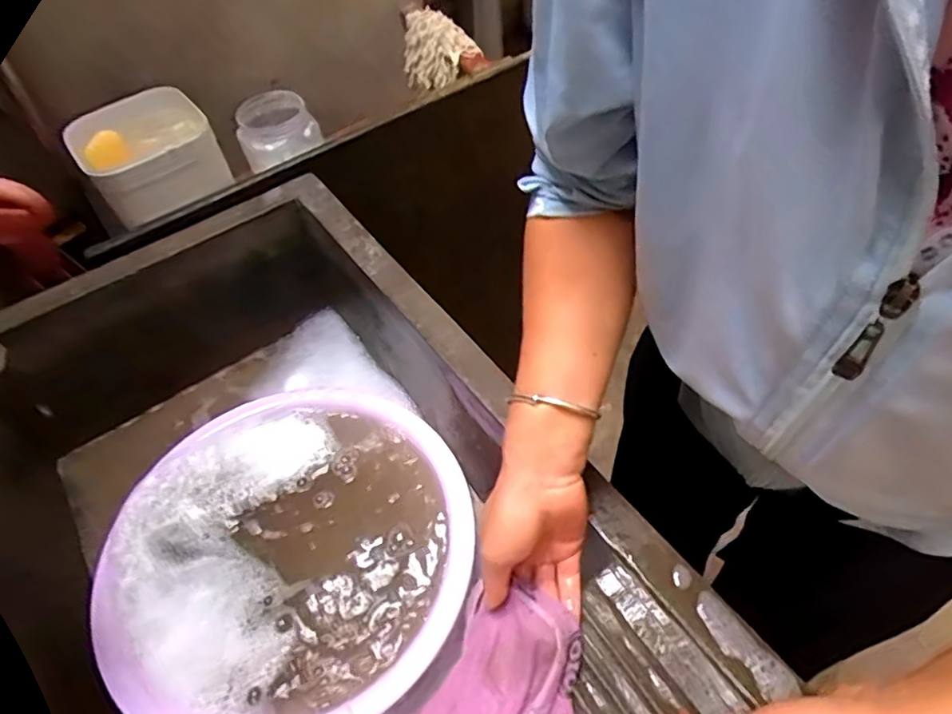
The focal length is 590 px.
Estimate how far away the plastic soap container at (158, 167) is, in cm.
75.6
